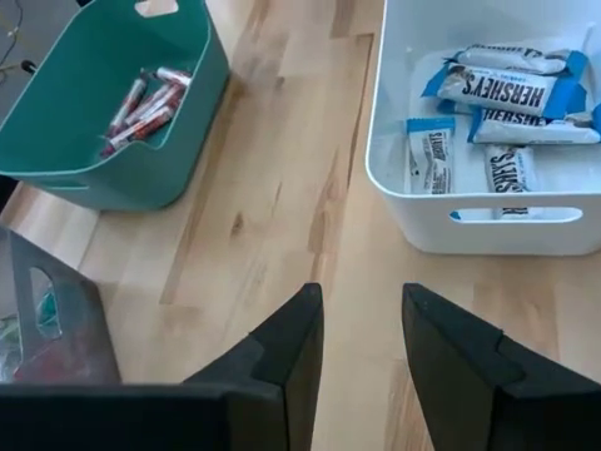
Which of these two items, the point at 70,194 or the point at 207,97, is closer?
the point at 70,194

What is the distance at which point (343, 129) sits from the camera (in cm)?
32.4

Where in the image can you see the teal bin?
[87, 164]

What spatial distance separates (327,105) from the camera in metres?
0.342

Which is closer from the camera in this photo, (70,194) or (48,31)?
(70,194)

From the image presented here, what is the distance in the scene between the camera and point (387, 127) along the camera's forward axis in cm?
23.8

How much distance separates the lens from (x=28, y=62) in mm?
2522

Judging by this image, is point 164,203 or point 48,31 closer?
point 164,203

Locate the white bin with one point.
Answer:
(523, 232)

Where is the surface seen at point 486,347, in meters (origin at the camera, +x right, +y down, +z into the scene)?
(0.032, 0.021, 0.067)

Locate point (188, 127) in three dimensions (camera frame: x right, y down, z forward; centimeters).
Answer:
(-9.1, -8.0, 33.6)

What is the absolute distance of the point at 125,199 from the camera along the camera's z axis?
321 millimetres

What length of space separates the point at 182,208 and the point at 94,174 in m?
0.075

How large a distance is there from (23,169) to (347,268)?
0.276m

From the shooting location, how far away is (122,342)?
0.982ft

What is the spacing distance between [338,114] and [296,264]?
0.439ft

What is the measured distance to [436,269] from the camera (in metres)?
0.245

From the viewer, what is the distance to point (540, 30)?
0.283 meters

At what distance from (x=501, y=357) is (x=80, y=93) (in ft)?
1.418
